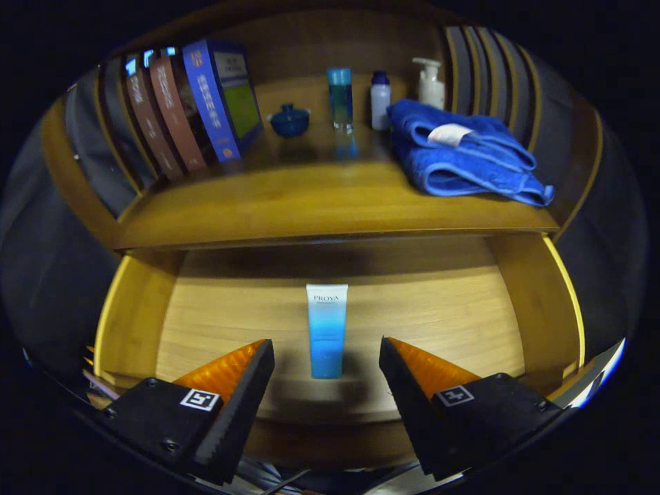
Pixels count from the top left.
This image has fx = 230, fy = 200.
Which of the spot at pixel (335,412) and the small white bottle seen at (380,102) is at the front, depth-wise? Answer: the spot at pixel (335,412)
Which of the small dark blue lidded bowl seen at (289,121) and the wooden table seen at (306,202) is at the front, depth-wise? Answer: the wooden table
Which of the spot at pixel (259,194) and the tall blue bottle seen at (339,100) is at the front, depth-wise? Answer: the spot at pixel (259,194)
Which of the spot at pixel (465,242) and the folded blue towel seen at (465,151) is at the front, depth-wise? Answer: the folded blue towel seen at (465,151)
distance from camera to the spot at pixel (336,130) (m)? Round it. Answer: 0.35 meters
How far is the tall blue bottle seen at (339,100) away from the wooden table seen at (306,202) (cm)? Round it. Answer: 25 centimeters
